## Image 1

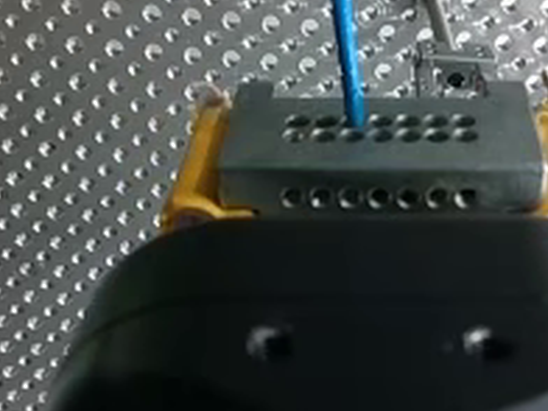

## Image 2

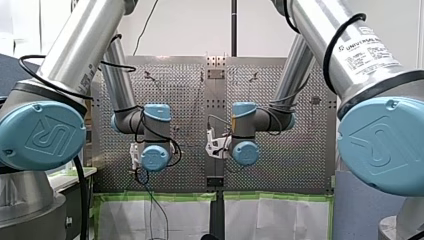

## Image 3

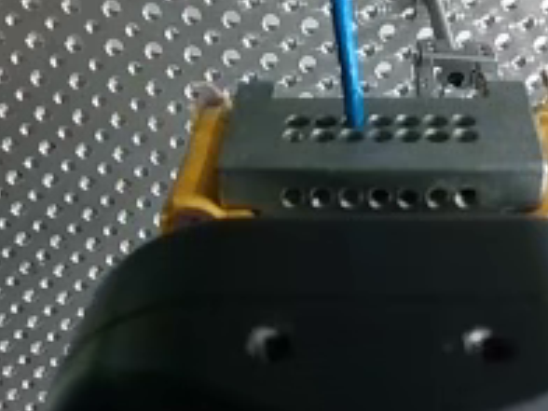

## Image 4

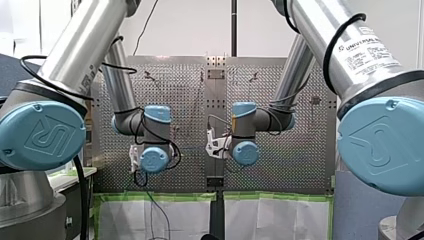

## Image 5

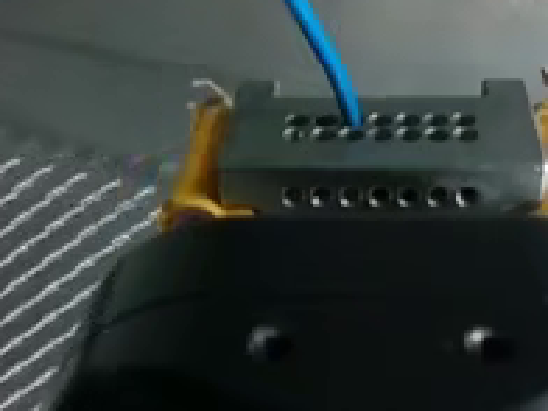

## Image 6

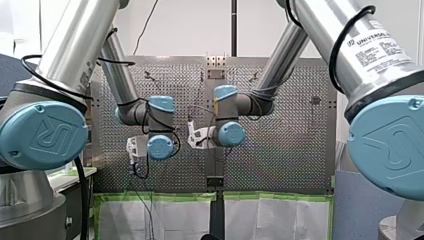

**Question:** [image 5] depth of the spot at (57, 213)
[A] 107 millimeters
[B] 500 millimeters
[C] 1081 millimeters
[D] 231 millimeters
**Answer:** B

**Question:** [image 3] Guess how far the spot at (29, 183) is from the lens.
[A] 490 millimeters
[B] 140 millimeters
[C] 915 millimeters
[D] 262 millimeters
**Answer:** A

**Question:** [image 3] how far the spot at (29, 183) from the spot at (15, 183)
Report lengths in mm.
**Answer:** 8 millimeters

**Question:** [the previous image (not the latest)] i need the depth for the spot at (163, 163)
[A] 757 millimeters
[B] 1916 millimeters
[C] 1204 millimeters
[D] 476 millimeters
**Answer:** D

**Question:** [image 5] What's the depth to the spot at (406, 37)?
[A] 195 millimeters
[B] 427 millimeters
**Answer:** B

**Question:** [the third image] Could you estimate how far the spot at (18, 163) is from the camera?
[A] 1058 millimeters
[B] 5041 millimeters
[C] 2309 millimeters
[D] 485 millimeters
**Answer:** D

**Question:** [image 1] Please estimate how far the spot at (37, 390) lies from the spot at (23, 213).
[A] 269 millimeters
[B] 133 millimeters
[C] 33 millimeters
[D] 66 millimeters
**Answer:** B

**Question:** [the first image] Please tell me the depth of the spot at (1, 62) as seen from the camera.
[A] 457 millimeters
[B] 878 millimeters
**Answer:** A

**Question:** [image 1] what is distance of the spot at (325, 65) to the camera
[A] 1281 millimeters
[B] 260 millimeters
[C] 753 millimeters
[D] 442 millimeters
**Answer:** D

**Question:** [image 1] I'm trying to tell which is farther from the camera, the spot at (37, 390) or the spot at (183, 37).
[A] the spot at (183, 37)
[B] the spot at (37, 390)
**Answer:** B

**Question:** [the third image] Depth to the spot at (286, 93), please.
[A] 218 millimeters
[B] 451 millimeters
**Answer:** B

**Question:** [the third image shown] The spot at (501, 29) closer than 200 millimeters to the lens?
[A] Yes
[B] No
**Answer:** B

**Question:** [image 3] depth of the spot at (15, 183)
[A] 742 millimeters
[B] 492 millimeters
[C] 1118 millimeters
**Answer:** B

